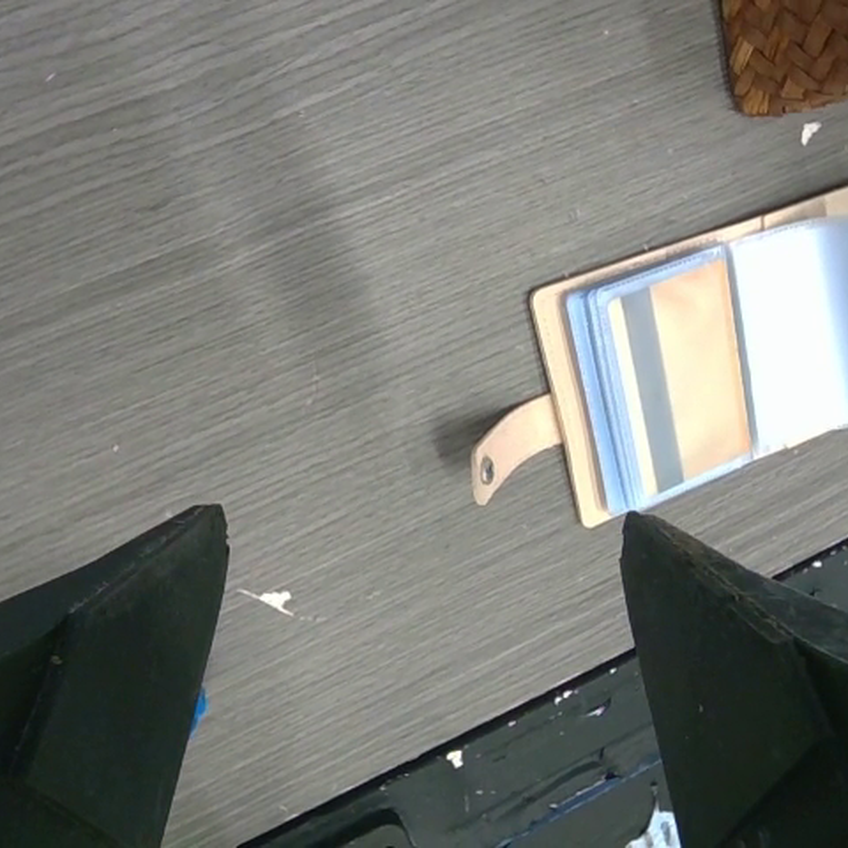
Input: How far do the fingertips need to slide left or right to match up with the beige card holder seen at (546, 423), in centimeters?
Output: Roughly 4.8 cm to the right.
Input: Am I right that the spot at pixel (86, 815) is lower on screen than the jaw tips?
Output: Yes.
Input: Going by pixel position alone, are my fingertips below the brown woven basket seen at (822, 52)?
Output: Yes.
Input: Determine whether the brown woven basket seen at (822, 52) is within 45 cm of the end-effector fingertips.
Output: yes
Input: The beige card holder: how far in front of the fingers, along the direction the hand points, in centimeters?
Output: About 11.4 cm along the axis.
